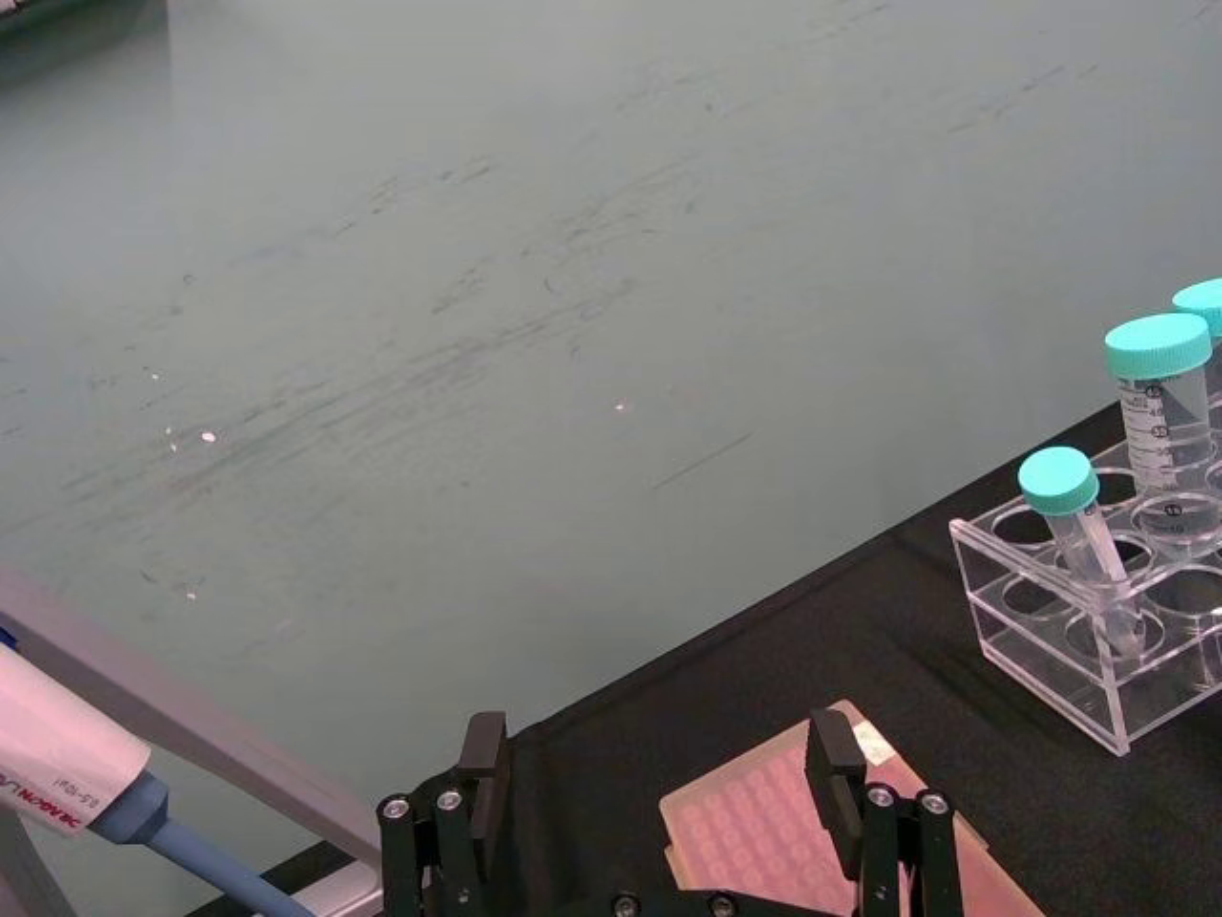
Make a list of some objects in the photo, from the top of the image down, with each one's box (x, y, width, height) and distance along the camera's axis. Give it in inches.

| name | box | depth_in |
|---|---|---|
| teal capped centrifuge tube | [1106, 313, 116, 241] | 11.4 |
| clear acrylic tube rack | [951, 443, 271, 312] | 14.7 |
| teal capped centrifuge tube | [1018, 447, 126, 212] | 12.6 |

